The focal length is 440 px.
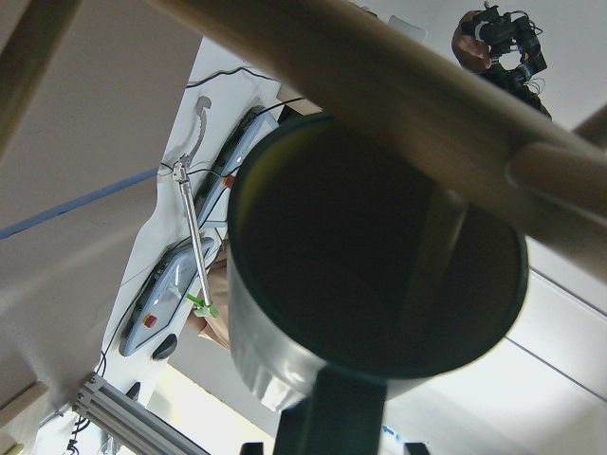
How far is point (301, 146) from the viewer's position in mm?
140

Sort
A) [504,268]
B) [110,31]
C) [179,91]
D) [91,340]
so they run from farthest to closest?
[91,340] → [179,91] → [110,31] → [504,268]

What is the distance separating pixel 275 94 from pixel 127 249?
2.027 ft

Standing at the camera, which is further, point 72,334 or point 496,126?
point 72,334

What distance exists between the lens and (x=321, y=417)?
0.10 meters

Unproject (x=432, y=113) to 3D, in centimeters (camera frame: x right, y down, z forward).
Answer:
(2.8, -2.5, 9.6)

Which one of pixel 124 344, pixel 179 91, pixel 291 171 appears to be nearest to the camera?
pixel 291 171

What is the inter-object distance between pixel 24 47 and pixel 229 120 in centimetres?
78.8

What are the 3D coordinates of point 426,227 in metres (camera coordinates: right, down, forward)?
(0.034, -0.001, 0.124)

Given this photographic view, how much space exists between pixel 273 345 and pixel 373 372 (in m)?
0.03

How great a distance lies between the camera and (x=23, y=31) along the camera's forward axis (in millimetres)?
104

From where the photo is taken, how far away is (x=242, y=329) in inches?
5.02

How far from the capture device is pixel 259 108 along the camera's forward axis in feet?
3.13

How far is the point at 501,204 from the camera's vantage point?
0.10 m

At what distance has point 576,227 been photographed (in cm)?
9.2

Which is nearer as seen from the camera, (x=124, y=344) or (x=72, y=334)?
(x=72, y=334)

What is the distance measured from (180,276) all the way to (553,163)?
3.412 ft

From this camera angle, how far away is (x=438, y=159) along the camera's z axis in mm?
101

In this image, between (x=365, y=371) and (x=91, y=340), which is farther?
(x=91, y=340)

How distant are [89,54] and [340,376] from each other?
291 mm

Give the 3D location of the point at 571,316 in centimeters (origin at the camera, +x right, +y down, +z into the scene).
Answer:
(140.2, 45.2, 230.7)

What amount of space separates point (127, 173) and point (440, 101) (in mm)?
390

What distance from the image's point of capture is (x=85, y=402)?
0.65 metres
